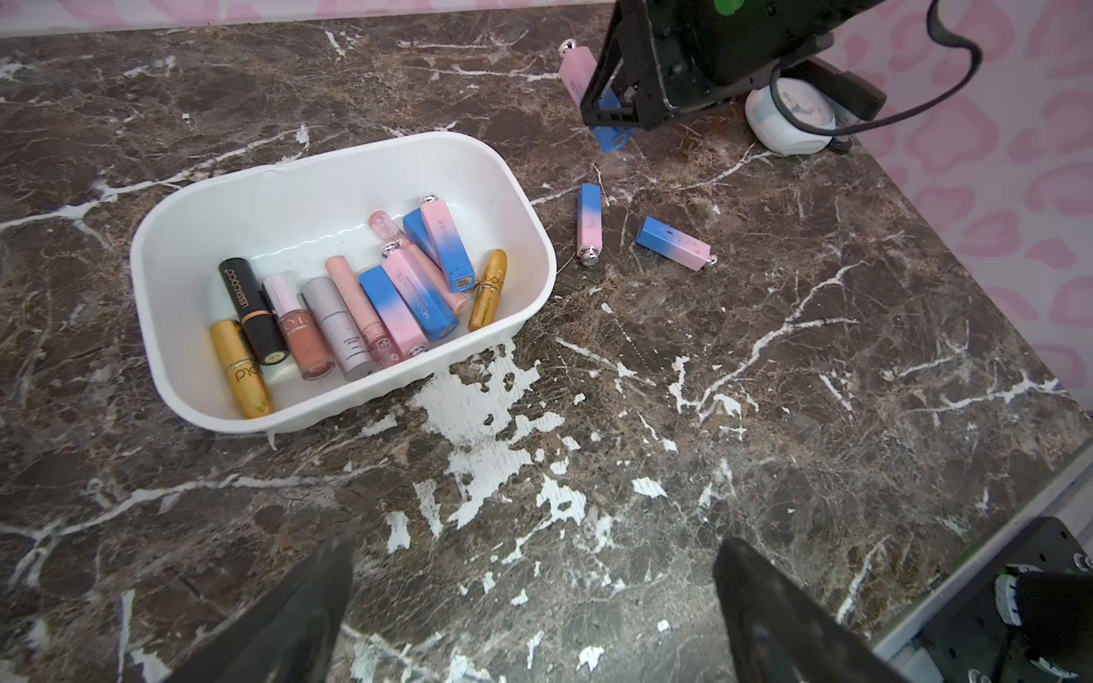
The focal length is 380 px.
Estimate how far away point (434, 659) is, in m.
0.232
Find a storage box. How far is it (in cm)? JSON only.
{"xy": [286, 214], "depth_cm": 28.9}
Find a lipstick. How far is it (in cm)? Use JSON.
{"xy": [658, 235], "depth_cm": 36.8}
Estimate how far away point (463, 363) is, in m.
0.306
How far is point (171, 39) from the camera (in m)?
0.372
